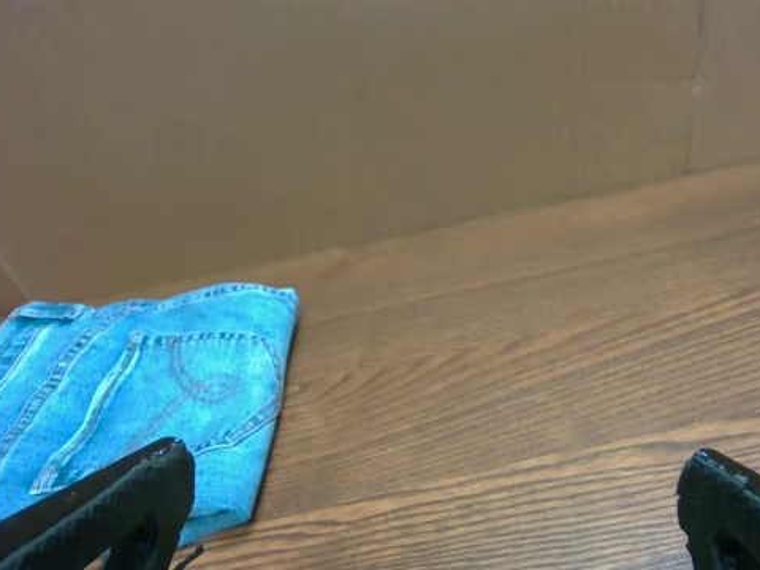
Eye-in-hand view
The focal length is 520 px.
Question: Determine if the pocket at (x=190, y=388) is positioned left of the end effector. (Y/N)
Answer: Y

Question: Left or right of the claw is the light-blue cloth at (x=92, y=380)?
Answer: Left

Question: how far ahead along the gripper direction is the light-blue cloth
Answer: 22.9 centimetres

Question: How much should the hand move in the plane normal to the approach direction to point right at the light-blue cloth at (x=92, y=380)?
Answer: 25.0 centimetres to the left; 15.1 centimetres down

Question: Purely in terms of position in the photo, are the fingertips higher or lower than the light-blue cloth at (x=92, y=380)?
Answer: Lower

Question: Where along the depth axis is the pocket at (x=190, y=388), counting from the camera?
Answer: 35.7 centimetres

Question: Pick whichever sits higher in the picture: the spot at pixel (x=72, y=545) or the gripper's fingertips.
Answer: The gripper's fingertips

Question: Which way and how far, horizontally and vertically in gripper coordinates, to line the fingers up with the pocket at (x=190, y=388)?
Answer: 17.3 centimetres to the left; 14.9 centimetres down

